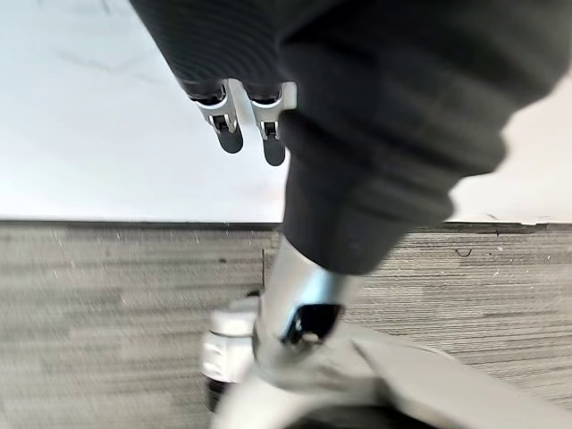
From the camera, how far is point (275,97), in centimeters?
12.4 cm.
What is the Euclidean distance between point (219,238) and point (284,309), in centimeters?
51.2 cm.
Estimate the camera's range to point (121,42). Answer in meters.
0.142 m.
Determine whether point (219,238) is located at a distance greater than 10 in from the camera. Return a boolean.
True
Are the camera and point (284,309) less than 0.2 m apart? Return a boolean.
True
